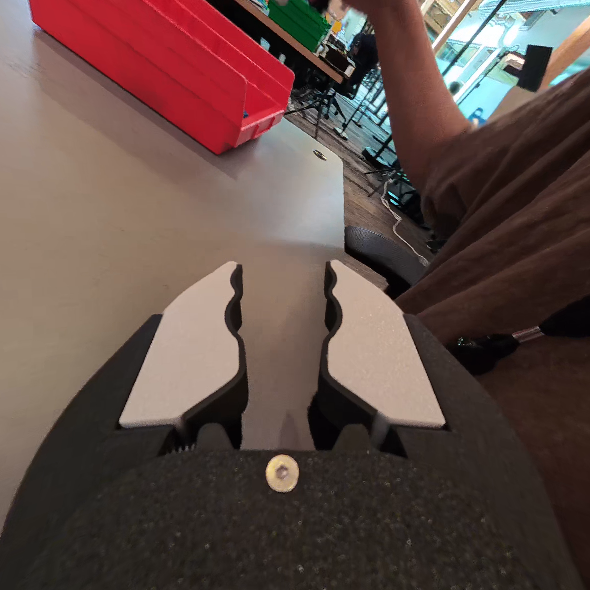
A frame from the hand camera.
> Is the grey table at pixel <67, 205> farther from the camera than the red bin at pixel <158, 47>? Write 1 for yes and 0 for no.
0
> Estimate the distance from the camera to the surface at <302, 62>. (in cm)
Around 141cm.
> Find the distance between the surface at <244, 438> and the camera. (in cm)
I'd estimate 18cm.
> How far does the surface at <117, 387> lie from the point of view of this shot in cm?
Estimated at 7cm.
> Which is further into the scene, the surface at <490, 26> or the surface at <538, 195>?
It would be the surface at <490, 26>.
> i need the depth for the surface at <141, 321>
(in cm)
Somewhere near 19cm.
> Looking at this photo, what's the depth of the surface at <37, 155> in cm?
About 22cm from the camera.
